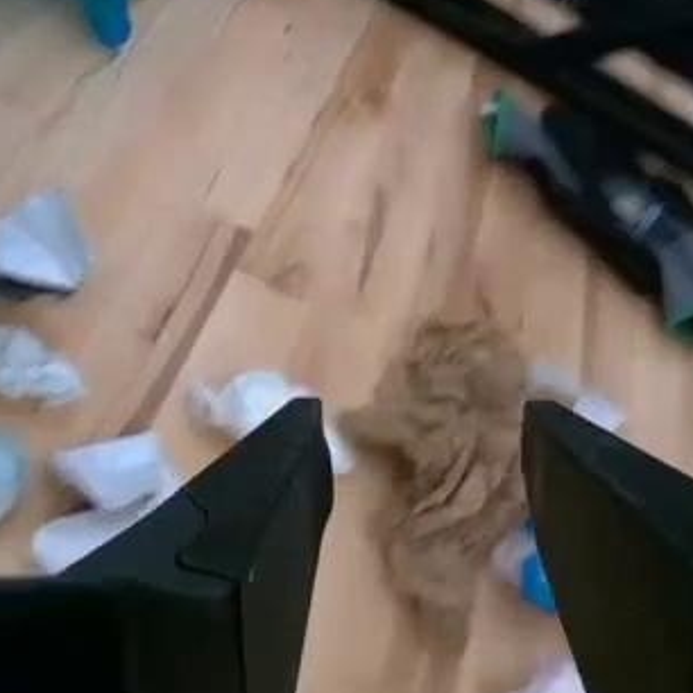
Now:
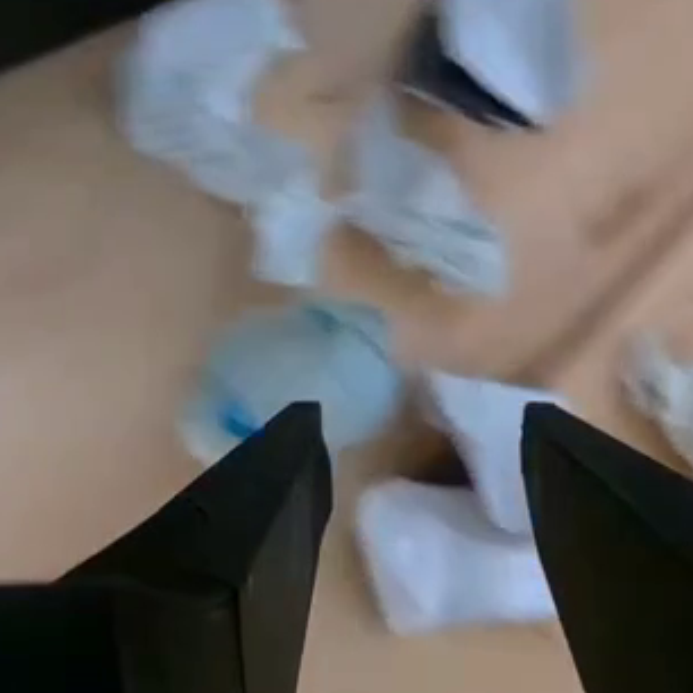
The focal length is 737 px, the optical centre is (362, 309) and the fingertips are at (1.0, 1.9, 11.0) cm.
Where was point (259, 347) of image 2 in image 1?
out of view
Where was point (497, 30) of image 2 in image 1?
[33, 244]
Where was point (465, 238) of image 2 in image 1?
[41, 366]
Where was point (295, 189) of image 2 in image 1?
out of view
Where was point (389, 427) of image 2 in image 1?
[38, 492]
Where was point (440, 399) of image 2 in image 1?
[64, 465]
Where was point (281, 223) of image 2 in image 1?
out of view
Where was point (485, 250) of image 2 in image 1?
[57, 368]
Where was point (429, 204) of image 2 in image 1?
[11, 356]
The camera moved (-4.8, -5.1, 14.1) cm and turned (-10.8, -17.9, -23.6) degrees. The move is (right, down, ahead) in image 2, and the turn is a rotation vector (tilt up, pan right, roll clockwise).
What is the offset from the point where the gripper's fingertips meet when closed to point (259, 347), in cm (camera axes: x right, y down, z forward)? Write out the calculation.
Match in image 1: out of view, so can't triangulate
Depth ≈ 15.1 cm
Right of the camera = (x - centre x) · depth / focal length = (259 - 362) · 15.1 / 737 = -2.1 cm
Down from the camera = (y - centre y) · depth / focal length = (347 - 309) · 15.1 / 737 = 0.8 cm
From the fingertips = (right, down, depth) - fingertips = (-2.1, 0.8, 15.1) - (1.0, 1.9, 11.0) = (-3.1, -1.1, 4.1) cm
Is that point where the fingertips would close? no
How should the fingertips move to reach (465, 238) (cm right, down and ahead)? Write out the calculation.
Match in image 1: (41, 366)
Lens distortion: small
Without the rotation = (41, 366) rotated by (10.8, 17.9, 23.6) degrees = (312, 150)
Parallax in x = 312 - 465 = -153 px
Pixels from centre = 312 - 362 = -50 px
Depth = (focal length · move right - pixels from centre · move ahead) / parallax = (737 · (-4.8) - (-50) · 14.1) / (-153) = (-3537.6 - (-705)) / (-153) = -2832.6 / (-153) = 18.5 cm
Right of the camera = (x - centre x) · depth / focal length = (465 - 362) · 18.5 / 737 = 2.6 cm
Down from the camera = (y - centre y) · depth / focal length = (238 - 309) · 18.5 / 737 = -1.8 cm
From the fingertips = (right, down, depth) - fingertips = (2.6, -1.8, 18.5) - (1.0, 1.9, 11.0) = (1.6, -3.7, 7.5) cm
Is that point where the fingertips would close? no
